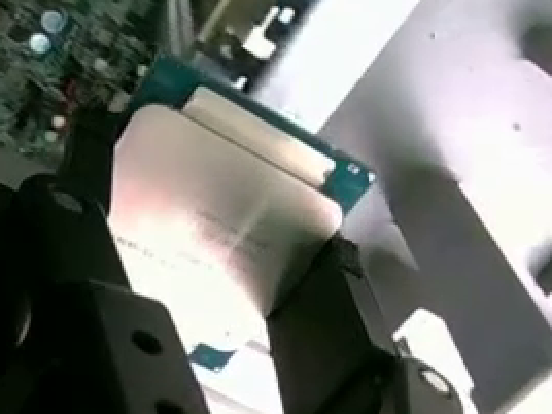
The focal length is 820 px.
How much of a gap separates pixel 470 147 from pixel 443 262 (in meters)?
0.062

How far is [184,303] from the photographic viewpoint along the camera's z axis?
5.92 inches

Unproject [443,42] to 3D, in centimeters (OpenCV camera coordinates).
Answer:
(6.5, -6.5, 34.5)

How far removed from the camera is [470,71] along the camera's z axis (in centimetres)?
35.3

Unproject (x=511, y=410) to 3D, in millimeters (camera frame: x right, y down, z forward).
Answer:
(70, 62, 256)

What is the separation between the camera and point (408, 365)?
0.406 feet

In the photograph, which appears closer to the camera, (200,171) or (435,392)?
(435,392)

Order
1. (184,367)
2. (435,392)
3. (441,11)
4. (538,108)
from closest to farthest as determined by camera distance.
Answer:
(184,367), (435,392), (441,11), (538,108)

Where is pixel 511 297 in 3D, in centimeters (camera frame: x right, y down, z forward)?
(7.8, 3.1, 29.0)

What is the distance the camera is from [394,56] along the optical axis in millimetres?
346

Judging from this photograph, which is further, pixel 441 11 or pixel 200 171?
pixel 441 11

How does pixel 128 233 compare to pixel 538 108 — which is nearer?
pixel 128 233

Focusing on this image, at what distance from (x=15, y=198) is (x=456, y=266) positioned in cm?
24.0

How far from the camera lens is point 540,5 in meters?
0.344

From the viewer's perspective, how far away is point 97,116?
14.6 cm

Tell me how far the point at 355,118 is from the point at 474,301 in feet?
0.316

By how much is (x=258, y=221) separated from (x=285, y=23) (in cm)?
7.4

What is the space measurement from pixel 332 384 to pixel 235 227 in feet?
0.109

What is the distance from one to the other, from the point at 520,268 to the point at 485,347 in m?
0.128

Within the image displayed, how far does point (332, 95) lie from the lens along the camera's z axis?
17.4 cm

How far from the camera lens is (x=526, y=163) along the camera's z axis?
376mm

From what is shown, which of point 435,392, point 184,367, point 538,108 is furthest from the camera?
point 538,108

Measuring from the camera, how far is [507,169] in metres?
0.376
